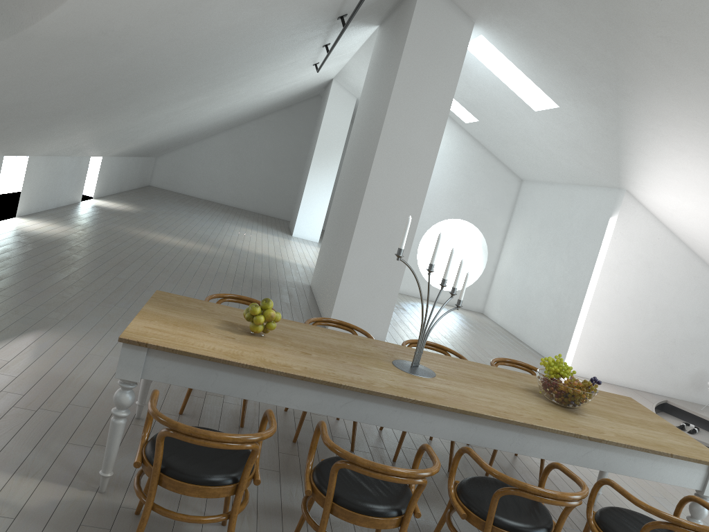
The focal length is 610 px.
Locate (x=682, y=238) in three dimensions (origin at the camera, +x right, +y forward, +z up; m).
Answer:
(4.45, 8.32, 0.12)

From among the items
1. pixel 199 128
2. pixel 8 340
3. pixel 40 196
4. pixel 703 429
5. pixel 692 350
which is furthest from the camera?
pixel 199 128

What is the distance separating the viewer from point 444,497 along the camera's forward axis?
3.87 metres

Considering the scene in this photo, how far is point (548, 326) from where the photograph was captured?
9259mm

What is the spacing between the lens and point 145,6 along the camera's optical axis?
13.6 ft

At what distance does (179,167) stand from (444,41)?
13921 millimetres

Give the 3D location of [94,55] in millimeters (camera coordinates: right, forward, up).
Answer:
(-2057, 4856, 1517)

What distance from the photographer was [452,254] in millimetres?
3551

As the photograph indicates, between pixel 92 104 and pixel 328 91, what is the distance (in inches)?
386

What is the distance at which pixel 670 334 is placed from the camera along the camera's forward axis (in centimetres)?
858

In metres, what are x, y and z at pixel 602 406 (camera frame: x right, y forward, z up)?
(1.58, 3.91, -1.01)

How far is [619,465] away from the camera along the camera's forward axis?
10.9 feet

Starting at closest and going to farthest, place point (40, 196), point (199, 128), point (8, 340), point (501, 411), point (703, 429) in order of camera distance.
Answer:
point (501, 411) → point (8, 340) → point (703, 429) → point (40, 196) → point (199, 128)

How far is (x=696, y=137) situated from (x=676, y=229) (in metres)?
2.78

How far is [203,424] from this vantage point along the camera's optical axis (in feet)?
13.0

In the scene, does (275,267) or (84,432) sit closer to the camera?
(84,432)

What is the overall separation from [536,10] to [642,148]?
211 cm

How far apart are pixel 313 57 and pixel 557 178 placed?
4.42 m

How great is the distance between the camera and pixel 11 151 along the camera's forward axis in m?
7.79

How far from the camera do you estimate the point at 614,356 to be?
27.9 ft

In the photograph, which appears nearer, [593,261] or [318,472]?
[318,472]

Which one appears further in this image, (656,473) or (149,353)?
(656,473)

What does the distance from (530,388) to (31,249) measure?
19.8 feet
